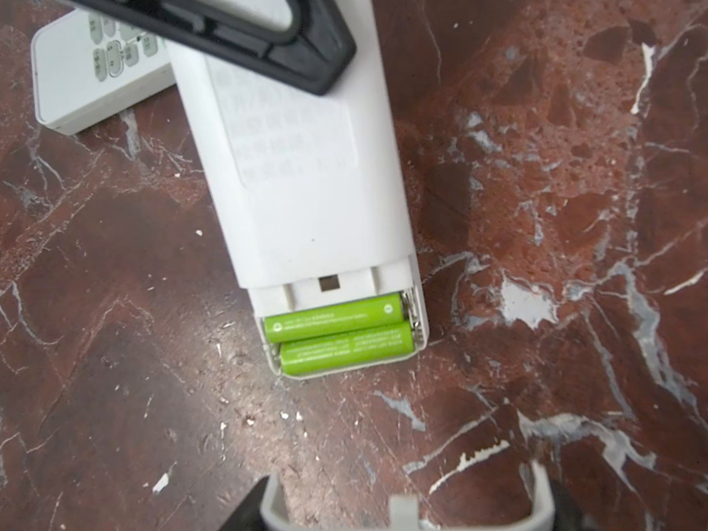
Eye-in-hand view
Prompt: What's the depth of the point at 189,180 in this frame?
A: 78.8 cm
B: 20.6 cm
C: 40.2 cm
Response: B

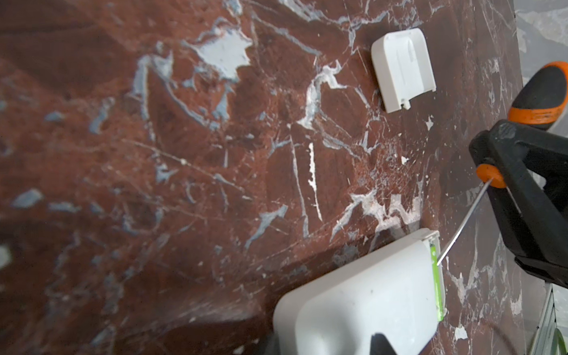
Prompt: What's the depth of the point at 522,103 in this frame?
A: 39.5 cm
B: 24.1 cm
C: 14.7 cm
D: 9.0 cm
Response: C

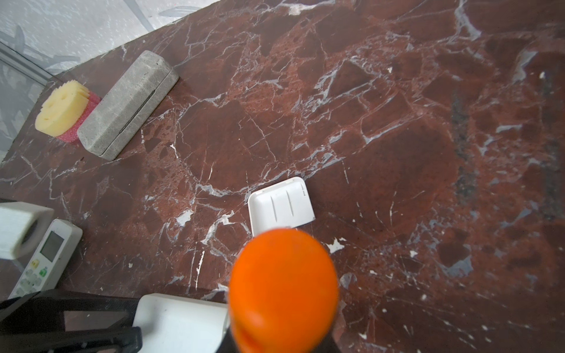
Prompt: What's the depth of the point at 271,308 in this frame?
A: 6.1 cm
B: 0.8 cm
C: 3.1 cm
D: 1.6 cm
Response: A

